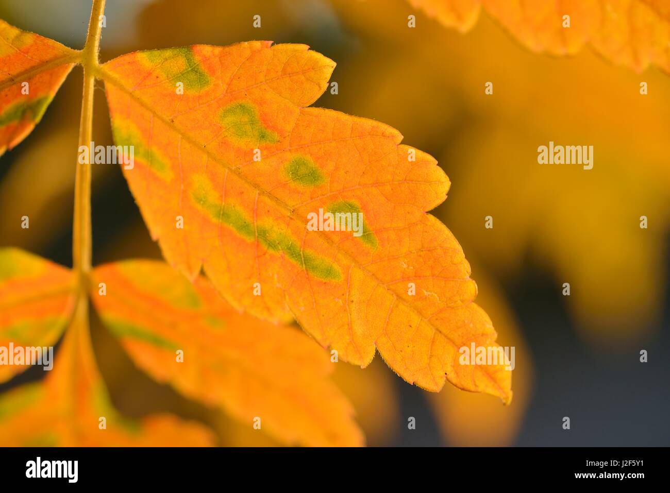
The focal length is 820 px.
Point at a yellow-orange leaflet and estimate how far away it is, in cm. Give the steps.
Position in the image: (269, 192)
Endpoints: (118, 58), (511, 393)
Size in pixels = sqrt((511 - 118)^2 + (393 - 58)^2) = 516 px
True size: about 6.7 cm
Distance from the camera = focal length * true size / size in pixels = 820 * 6.7 / 516 = 10.6 cm
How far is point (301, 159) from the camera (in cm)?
10.5
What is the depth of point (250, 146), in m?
0.106
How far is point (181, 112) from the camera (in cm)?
10.7
